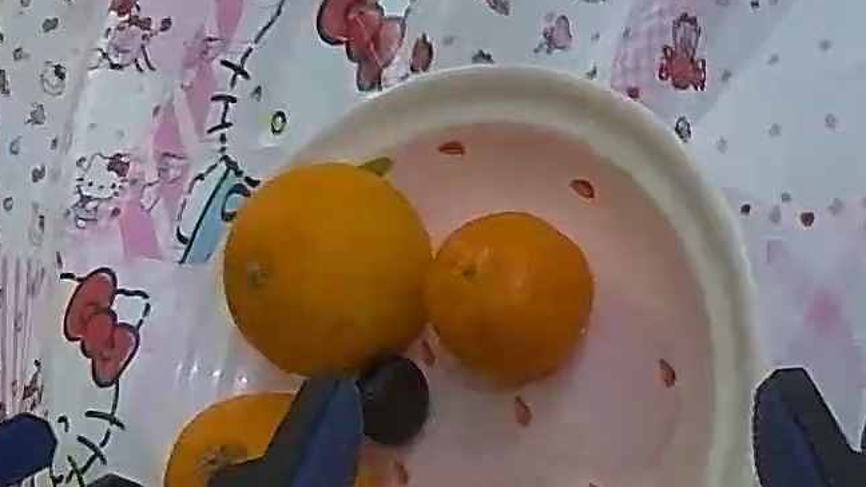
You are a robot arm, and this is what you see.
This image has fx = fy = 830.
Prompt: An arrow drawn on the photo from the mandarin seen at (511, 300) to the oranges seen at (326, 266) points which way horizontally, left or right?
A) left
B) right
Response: A

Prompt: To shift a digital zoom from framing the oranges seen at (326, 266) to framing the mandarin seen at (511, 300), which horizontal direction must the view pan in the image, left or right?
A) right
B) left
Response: A

